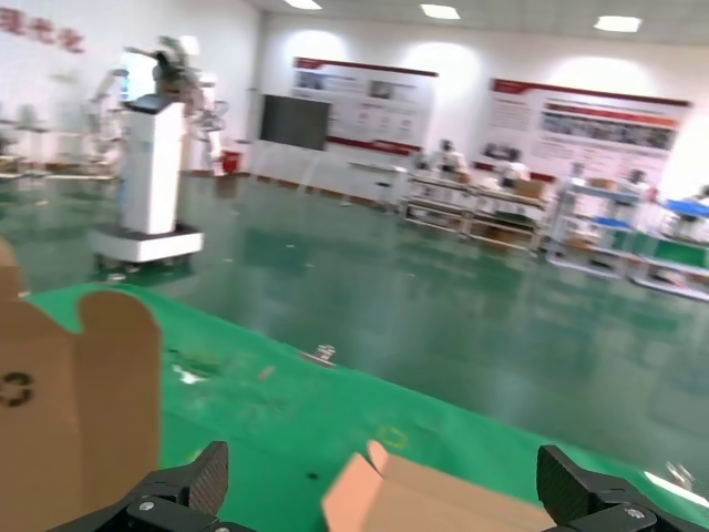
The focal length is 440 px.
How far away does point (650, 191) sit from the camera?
5.015m

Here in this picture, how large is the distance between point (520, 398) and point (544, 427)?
22.5 centimetres

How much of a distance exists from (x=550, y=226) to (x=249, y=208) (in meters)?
3.625

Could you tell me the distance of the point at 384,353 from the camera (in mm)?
2432

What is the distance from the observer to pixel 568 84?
5375 mm

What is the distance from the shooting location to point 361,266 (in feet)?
12.667

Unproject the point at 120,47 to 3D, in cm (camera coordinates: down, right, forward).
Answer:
(-288.7, -308.2, 559.0)

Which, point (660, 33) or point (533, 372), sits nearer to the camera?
point (533, 372)

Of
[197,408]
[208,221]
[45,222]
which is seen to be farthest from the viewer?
[208,221]

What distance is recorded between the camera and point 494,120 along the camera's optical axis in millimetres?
5694

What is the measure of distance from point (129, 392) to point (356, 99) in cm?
647.2

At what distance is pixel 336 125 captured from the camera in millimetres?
6380

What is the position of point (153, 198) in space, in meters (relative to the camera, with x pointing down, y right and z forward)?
(-0.453, -1.320, 2.803)

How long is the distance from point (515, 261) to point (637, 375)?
7.457ft

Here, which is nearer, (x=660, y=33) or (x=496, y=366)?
(x=496, y=366)

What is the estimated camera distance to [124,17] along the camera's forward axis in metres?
5.541

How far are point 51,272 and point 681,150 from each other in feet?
20.761

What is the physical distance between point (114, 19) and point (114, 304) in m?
6.760

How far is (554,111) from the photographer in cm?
542.2

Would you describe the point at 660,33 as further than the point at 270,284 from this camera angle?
Yes

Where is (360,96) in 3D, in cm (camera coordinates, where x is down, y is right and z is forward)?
(-247.0, 5.3, 622.8)

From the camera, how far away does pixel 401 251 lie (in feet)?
14.908

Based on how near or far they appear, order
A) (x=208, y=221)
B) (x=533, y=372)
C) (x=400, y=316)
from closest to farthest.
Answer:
1. (x=533, y=372)
2. (x=400, y=316)
3. (x=208, y=221)
